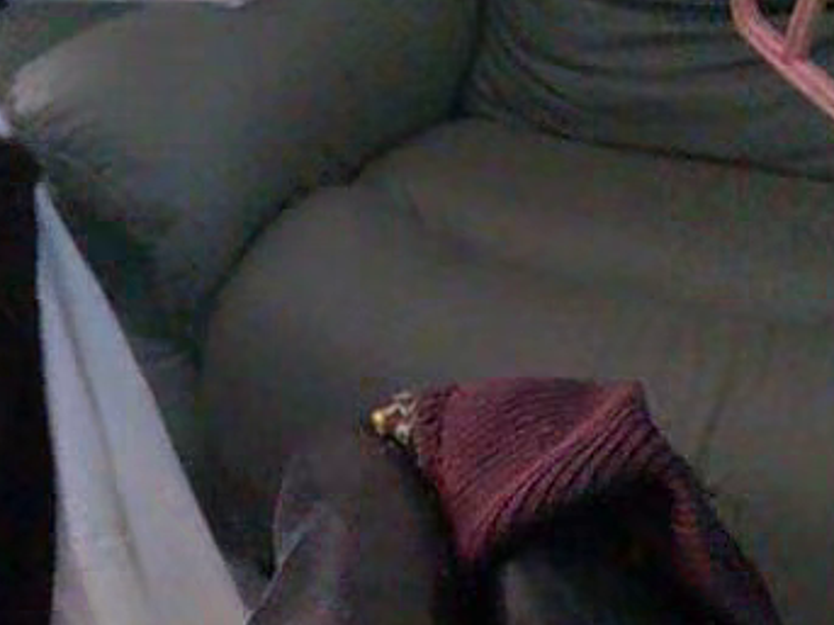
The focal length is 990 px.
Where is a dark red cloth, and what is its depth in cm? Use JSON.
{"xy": [514, 453], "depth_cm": 7.2}
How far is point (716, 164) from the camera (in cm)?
91.5
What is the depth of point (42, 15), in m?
0.853
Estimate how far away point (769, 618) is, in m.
0.071
